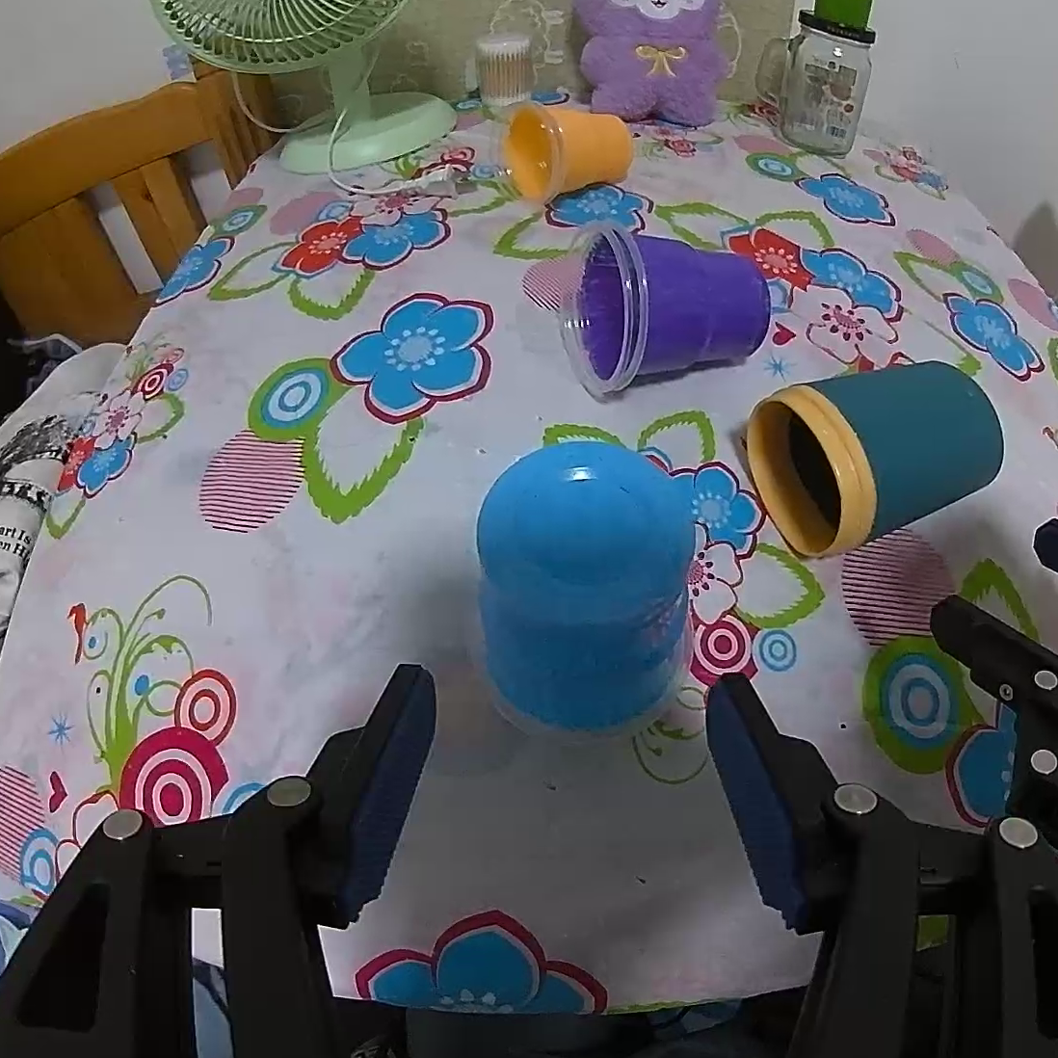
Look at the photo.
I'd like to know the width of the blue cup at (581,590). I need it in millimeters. Around 48 mm across.
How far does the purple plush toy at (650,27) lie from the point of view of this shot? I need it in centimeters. Around 38.2 cm.
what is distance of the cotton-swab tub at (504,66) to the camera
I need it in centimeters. It's 44.9 cm away.
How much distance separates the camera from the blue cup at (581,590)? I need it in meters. About 0.132 m.
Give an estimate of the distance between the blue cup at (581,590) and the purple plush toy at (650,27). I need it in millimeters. Close to 523 mm.
